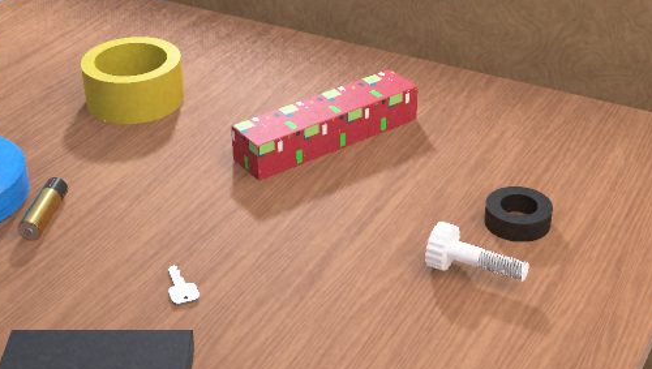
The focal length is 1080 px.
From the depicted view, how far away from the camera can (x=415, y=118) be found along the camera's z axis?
1098 millimetres

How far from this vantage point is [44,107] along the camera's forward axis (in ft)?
3.707

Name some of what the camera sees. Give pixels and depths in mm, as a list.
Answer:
- box (324, 124): 1025 mm
- key (181, 290): 873 mm

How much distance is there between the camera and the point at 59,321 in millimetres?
847

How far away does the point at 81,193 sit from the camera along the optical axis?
0.995m

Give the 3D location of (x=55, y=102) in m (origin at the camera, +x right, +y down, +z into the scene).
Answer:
(-0.288, -0.087, 1.139)

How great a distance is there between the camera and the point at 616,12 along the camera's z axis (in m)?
1.355

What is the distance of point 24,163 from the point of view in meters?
0.981

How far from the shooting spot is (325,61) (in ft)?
3.963

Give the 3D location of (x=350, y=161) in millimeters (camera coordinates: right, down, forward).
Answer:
(23, -23, 1037)

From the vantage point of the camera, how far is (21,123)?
3.620 feet
